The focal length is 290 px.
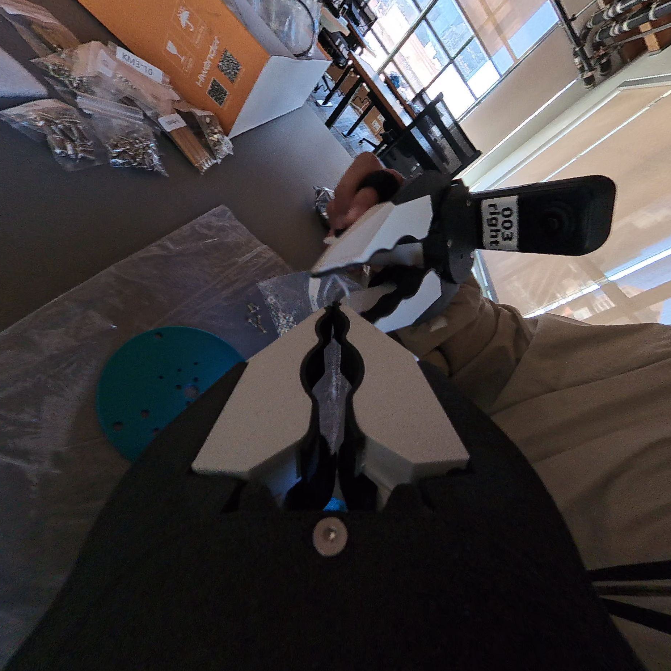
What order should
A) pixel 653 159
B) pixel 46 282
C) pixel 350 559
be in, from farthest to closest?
pixel 653 159
pixel 46 282
pixel 350 559

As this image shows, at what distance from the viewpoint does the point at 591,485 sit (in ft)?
0.857

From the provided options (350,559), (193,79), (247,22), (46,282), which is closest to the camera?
(350,559)

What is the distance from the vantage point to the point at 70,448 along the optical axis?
118mm

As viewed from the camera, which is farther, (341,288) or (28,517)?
(341,288)

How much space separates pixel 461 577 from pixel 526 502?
0.023m

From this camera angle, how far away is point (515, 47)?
4.432m

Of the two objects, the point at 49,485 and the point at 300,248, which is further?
the point at 300,248

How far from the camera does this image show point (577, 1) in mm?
3873

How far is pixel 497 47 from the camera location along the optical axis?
176.65 inches

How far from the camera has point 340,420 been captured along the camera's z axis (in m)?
0.231

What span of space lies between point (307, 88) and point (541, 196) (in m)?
0.467

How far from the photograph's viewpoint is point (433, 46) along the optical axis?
15.245ft

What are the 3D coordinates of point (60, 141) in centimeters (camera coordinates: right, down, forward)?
(-16.1, -11.4, 17.1)

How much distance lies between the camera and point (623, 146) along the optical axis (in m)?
2.883

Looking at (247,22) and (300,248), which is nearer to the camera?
(300,248)

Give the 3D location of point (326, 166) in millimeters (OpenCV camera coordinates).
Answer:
(-15, -280, 479)

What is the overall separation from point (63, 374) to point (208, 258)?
0.116 meters

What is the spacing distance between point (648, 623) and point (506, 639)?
0.284 meters

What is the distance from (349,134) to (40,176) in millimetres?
4352

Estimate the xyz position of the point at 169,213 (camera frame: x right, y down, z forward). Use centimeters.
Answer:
(-11.8, -8.7, 20.8)

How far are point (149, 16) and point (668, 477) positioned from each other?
57.3cm

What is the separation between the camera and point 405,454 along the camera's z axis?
6.7cm
